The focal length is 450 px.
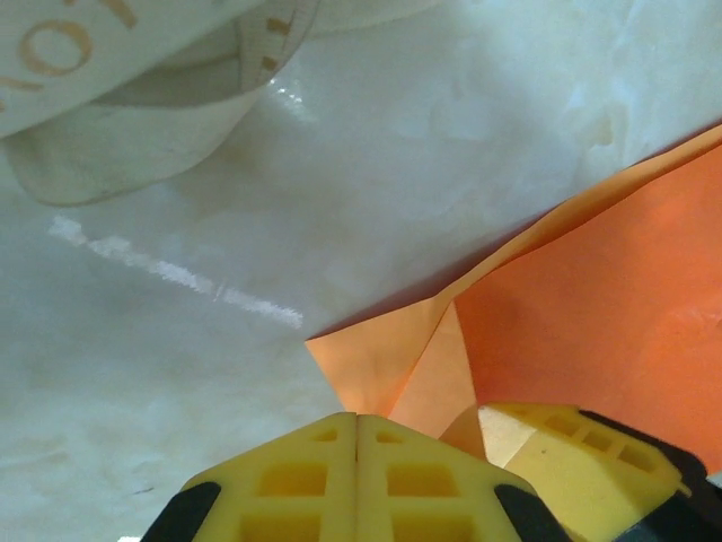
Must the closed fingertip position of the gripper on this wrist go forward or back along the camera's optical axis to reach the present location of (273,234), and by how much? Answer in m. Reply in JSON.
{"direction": "forward", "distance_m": 0.025}

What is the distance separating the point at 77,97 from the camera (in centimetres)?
8.7

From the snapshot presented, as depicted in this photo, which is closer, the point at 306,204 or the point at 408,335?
the point at 306,204

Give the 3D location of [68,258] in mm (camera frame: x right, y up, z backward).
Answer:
(-67, 4, -103)

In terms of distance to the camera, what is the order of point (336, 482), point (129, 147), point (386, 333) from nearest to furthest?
point (336, 482) → point (129, 147) → point (386, 333)

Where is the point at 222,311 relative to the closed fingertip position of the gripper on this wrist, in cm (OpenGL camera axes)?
(-3.8, 2.4, -3.2)

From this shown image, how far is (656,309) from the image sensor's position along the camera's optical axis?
0.206m

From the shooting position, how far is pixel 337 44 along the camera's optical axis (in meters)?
0.099

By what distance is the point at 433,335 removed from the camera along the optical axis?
0.158 m

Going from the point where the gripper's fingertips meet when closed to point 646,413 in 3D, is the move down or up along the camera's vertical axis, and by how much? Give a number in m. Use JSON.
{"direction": "down", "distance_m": 0.043}

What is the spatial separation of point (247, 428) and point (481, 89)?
13.0cm

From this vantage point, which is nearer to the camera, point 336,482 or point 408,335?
point 336,482

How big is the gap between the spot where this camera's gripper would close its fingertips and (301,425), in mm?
76

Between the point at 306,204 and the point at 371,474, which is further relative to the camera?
the point at 306,204

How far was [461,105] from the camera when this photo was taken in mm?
118

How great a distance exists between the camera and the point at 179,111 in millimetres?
95

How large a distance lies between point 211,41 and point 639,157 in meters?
0.142

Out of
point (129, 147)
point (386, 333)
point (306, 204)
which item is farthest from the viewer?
point (386, 333)

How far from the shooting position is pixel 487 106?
121mm

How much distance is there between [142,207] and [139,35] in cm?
3.6

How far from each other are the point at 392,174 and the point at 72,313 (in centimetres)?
9.0

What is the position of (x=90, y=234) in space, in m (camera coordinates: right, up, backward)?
(-0.061, 0.009, -0.102)

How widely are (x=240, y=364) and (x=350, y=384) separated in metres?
0.041

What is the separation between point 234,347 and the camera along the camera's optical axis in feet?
0.440

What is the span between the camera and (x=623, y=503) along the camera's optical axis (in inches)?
4.61

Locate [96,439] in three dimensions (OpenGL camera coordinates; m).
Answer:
(-0.079, -0.050, -0.134)

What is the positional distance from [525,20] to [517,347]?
0.122 meters
